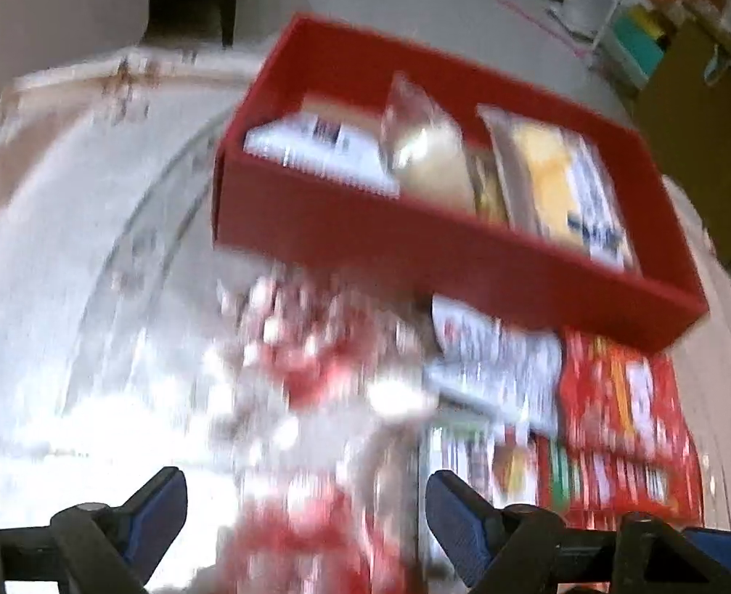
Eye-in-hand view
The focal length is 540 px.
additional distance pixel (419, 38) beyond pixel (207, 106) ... 29.9 in.
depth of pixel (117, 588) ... 2.5 in.
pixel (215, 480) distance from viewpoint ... 8.3 in.
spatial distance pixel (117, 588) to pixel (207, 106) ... 13.8 in.
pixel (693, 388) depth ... 12.8 in.
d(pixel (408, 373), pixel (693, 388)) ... 8.6 in.
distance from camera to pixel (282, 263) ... 11.2 in.
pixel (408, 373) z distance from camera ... 10.5 in.
